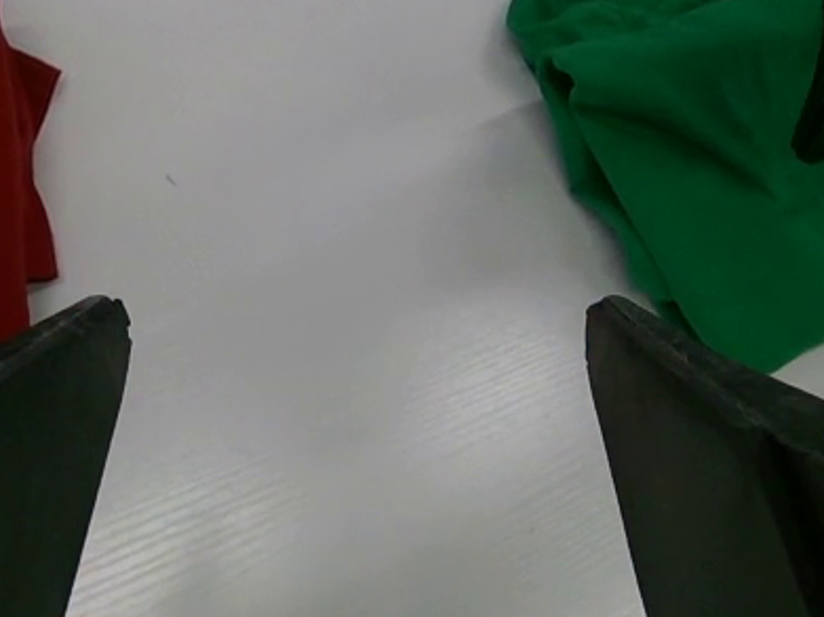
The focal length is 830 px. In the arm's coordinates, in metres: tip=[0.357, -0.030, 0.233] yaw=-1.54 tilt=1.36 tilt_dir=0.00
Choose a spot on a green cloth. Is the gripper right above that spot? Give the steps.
Green cloth: at (675, 87)
Spot straight below the gripper: (309, 493)
Error right in the image ≈ 0.164 m
Error up in the image ≈ 0.178 m
Image right, in the arm's axes = (cos(yaw), sin(yaw)) = (cos(-1.54), sin(-1.54)) = (0.031, -1.000)
Image up, in the arm's axes = (-sin(yaw), cos(yaw)) = (1.000, 0.031)
Move = error right · image right + error up · image up = 0.164 · (0.031, -1.000) + 0.178 · (1.000, 0.031) = (0.183, -0.158) m
Target = tip + move = (0.357, -0.030) + (0.183, -0.158) = (0.540, -0.188) m
Distance to move = √(0.183² + (-0.158)²) = 0.242 m
Lined up (within 0.02 m)? 0.242 ≥ 0.02, so no
